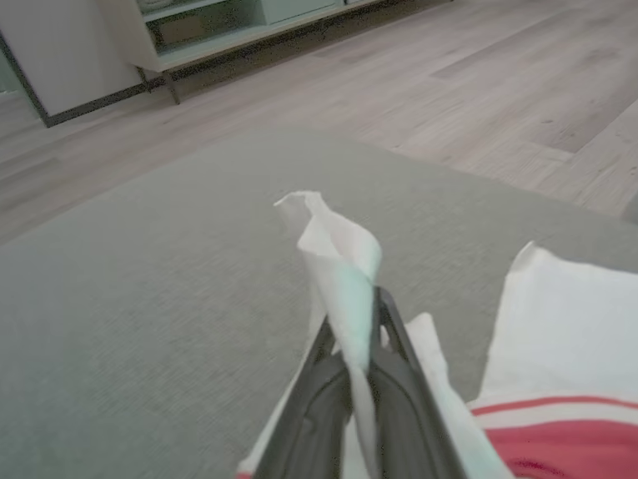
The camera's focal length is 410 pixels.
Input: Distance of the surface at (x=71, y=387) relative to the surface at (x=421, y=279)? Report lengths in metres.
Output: 0.210
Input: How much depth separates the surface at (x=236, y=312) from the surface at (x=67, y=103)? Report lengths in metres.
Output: 1.636
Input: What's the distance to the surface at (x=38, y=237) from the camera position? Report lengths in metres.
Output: 0.396
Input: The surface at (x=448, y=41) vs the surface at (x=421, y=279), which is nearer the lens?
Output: surface at (x=421, y=279)
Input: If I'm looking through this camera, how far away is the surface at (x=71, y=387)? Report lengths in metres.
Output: 0.237
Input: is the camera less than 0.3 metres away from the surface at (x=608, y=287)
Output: Yep.
